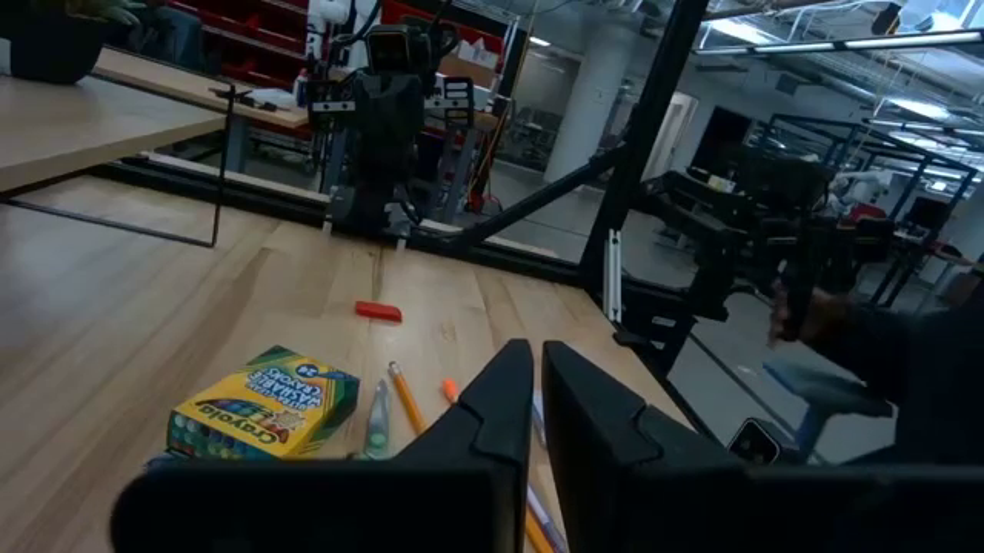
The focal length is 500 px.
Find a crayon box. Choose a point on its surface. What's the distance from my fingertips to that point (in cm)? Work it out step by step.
Where the fingertips would meet: pixel (541, 367), depth ≈ 11.0 cm
Crayon box: pixel (271, 407), depth ≈ 32.5 cm
Ahead = object depth - fingertip depth = 32.5 - 11.0 = 21.5 cm
Right of the fingertips ≈ -15.7 cm
Down from the fingertips ≈ 6.4 cm
Total distance = sqrt(ahead^2 + right^2 + down^2) = sqrt(21.5^2 + (-15.7)^2 + 6.4^2) = 27.4 cm
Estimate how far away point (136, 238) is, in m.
0.519
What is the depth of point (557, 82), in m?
4.626
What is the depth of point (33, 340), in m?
0.343
